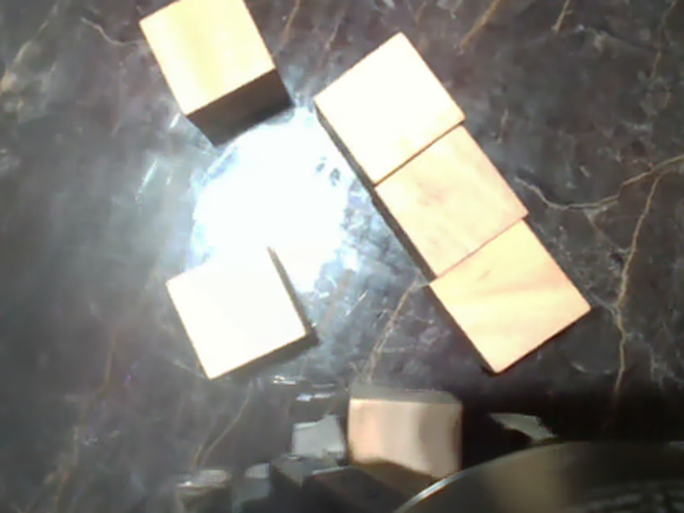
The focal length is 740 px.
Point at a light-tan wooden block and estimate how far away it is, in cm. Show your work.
Location: (513, 301)
Edges: (465, 330), (555, 263)
Span in the image = sqrt((555 - 465)^2 + (330 - 263)^2) = 112 px
Real span: about 3.1 cm
Depth = focal length * real span / span in the image = 740 * 3.1 / 112 = 20.5 cm
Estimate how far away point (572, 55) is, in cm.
23.7
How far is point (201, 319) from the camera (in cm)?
21.6
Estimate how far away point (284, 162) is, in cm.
24.5
